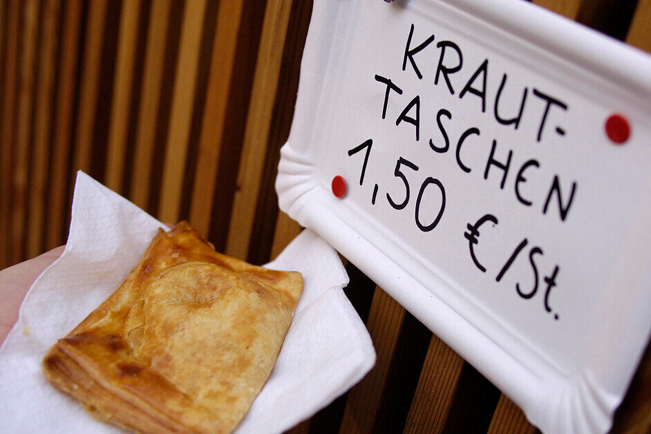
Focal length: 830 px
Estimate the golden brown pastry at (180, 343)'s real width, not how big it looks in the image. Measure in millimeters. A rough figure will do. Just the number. 79
